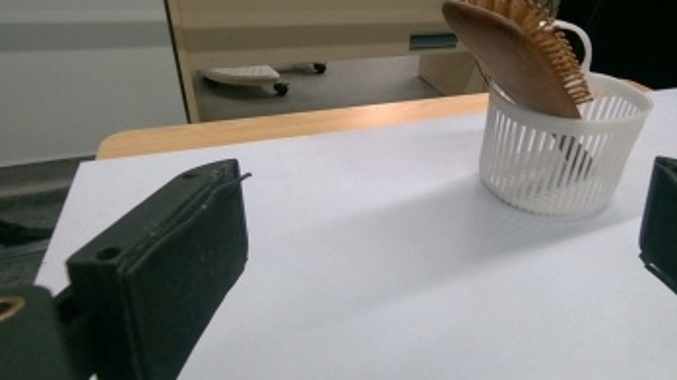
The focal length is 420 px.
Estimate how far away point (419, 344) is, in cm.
23.9
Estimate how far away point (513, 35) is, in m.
0.242
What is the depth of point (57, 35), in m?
1.129
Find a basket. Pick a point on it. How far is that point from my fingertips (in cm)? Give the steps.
Where the fingertips would meet: pixel (436, 173), depth ≈ 11.2 cm
Basket: pixel (553, 158), depth ≈ 31.8 cm
Ahead = object depth - fingertip depth = 31.8 - 11.2 = 20.6 cm
Right of the fingertips ≈ 10.9 cm
Down from the fingertips ≈ 0.0 cm
Total distance = √(ahead² + right² + down²) = √(20.6² + 10.9² + 0.0²) = 23.3 cm
